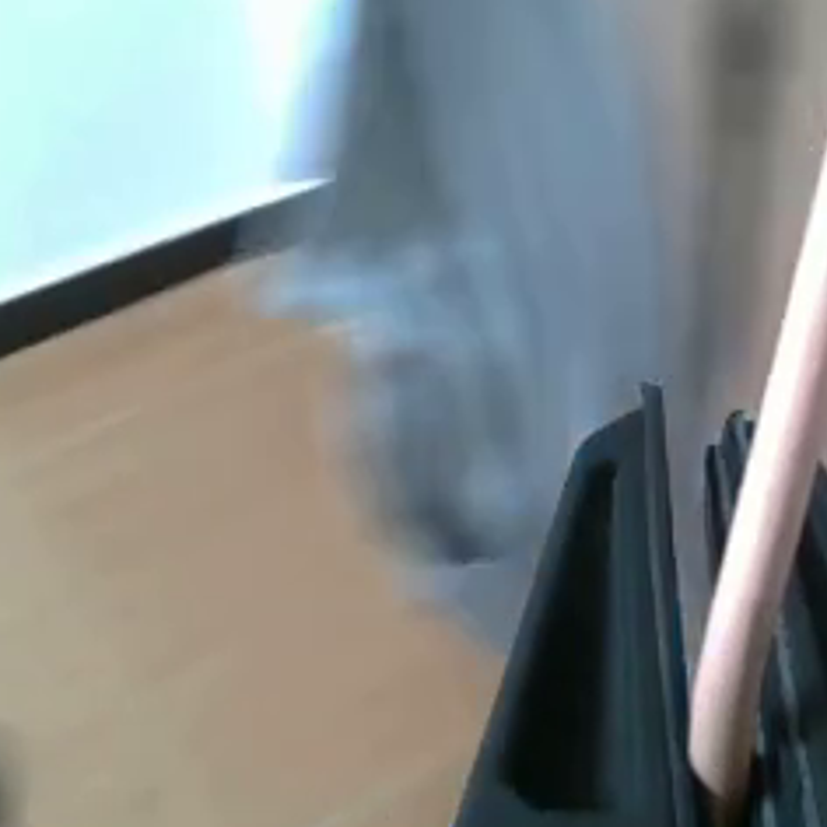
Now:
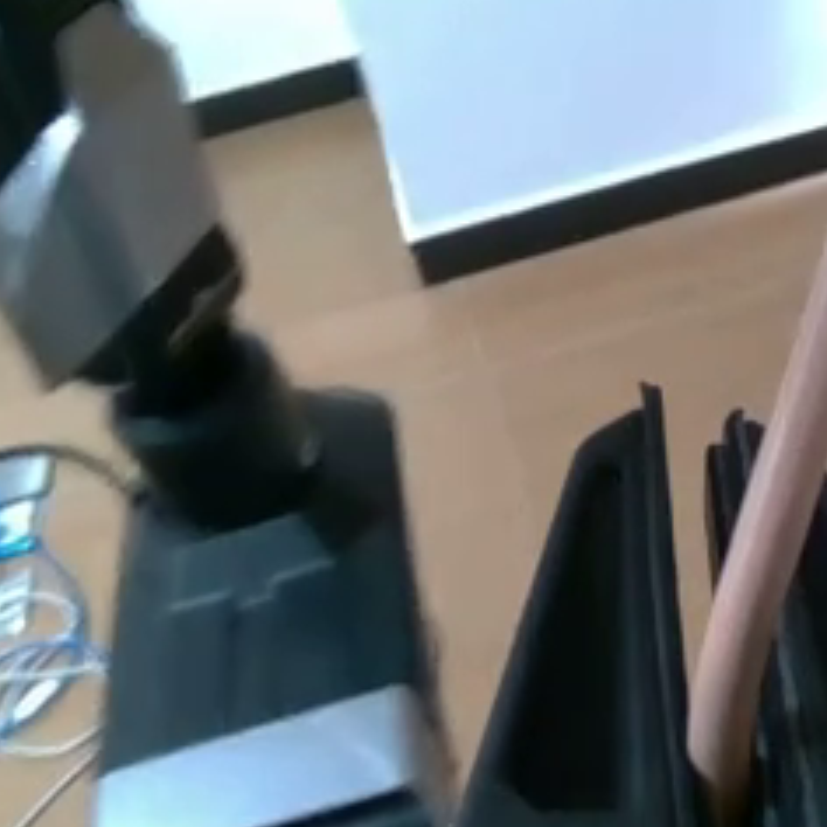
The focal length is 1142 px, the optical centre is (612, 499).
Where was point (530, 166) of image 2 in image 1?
[14, 249]
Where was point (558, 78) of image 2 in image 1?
[28, 156]
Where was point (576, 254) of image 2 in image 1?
[83, 333]
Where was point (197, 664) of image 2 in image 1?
out of view
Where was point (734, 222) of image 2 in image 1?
[245, 281]
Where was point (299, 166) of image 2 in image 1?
out of view
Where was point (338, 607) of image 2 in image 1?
out of view
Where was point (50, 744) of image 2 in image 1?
out of view
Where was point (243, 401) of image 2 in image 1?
out of view
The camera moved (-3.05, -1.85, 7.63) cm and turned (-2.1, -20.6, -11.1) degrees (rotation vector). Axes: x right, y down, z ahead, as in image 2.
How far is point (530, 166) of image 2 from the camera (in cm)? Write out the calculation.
Same point in image 1: (14, 249)
Lens distortion: small
Corrected for the turn = (14, 249) rotated by (2.1, 20.6, 11.1) degrees = (521, 169)
Shift in x = 521 - 530 = -9 px, too small to triangulate
Depth by eye ≈ 198.5 cm
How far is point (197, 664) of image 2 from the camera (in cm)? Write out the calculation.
Same point in image 1: out of view, so can't triangulate
Depth by eye ≈ 51.1 cm
